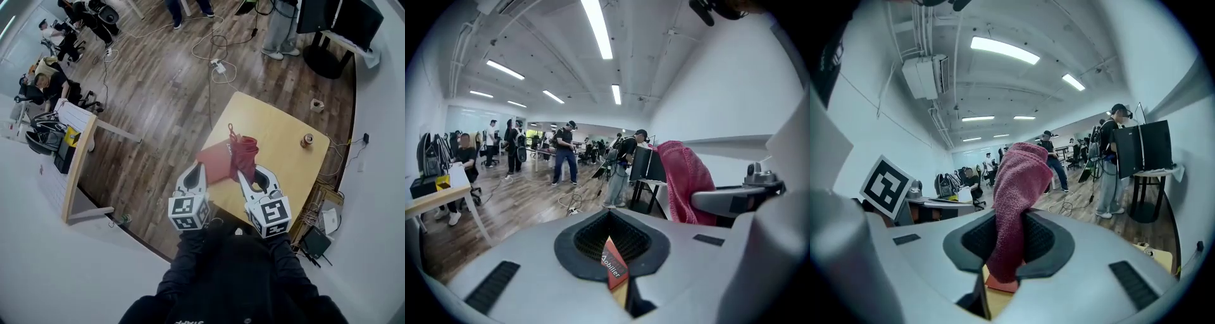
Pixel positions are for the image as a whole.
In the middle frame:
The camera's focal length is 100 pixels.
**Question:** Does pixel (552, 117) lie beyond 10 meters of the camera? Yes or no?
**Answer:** no

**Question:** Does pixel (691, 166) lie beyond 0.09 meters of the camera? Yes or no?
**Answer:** yes

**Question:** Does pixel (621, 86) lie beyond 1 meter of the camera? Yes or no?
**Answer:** yes

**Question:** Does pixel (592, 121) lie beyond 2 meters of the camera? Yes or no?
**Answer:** yes

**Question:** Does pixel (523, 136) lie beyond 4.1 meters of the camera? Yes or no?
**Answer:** no

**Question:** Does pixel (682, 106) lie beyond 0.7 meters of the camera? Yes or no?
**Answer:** yes

